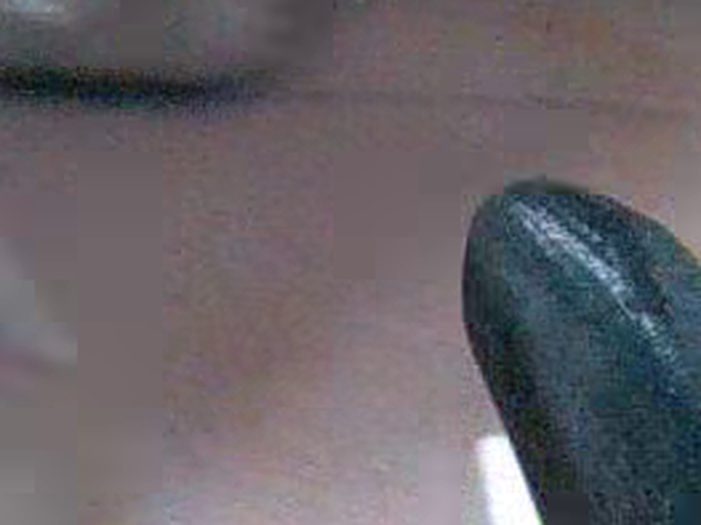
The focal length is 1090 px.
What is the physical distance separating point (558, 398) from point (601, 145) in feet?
0.656

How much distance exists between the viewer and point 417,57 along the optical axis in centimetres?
31.4

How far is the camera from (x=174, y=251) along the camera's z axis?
0.799 feet

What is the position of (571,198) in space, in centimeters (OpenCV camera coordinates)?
(1.9, -0.6, 9.8)

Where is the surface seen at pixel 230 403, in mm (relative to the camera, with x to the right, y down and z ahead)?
(-23, 27, 206)

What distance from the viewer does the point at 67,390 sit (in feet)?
0.680

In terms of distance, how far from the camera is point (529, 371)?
92mm

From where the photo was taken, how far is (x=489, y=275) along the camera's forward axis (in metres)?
0.103

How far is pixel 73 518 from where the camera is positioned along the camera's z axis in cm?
18.4

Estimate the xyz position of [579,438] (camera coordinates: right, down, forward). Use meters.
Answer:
(0.016, 0.013, 0.082)

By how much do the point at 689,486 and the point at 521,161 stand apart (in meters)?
0.208

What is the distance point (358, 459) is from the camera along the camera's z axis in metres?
0.195

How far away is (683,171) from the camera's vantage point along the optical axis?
26.5 centimetres

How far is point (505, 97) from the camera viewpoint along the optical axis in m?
0.296
